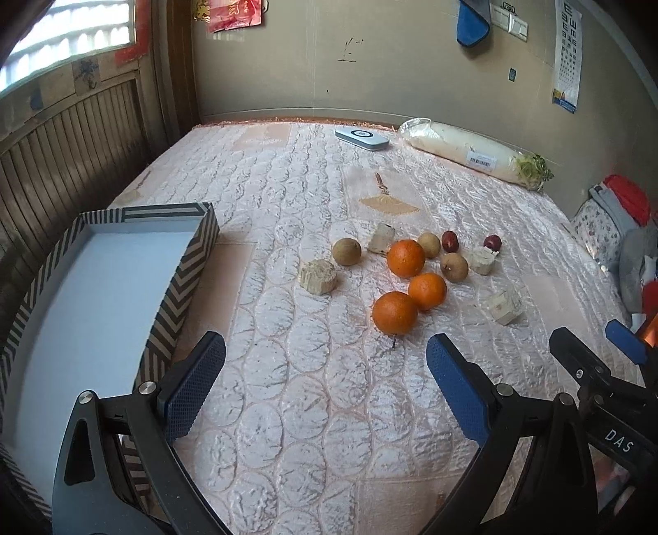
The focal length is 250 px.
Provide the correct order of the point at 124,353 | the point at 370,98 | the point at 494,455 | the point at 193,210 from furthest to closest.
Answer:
the point at 370,98 → the point at 193,210 → the point at 124,353 → the point at 494,455

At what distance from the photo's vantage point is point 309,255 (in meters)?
0.231

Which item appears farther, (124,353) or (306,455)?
(124,353)

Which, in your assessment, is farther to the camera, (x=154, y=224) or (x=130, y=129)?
(x=130, y=129)

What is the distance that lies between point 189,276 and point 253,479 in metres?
0.155

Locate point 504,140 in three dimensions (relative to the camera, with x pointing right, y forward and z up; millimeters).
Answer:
(658, 668, 472)

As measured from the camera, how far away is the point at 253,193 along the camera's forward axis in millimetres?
298

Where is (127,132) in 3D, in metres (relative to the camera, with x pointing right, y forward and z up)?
(-0.467, 0.395, 0.322)

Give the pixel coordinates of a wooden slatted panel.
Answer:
[62, 157]

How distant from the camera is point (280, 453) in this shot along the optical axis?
0.122 meters

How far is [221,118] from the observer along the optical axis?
0.654 meters

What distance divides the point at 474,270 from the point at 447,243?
0.041 metres

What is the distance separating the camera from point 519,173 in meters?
0.355

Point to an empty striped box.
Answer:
(181,284)

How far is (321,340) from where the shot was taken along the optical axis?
0.176 metres

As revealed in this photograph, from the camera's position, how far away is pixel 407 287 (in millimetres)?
212

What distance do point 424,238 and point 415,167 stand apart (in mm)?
208

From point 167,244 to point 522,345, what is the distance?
36.2 cm

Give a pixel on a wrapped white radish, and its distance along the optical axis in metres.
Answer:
(465, 148), 0.374 metres

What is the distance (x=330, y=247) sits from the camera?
0.239m
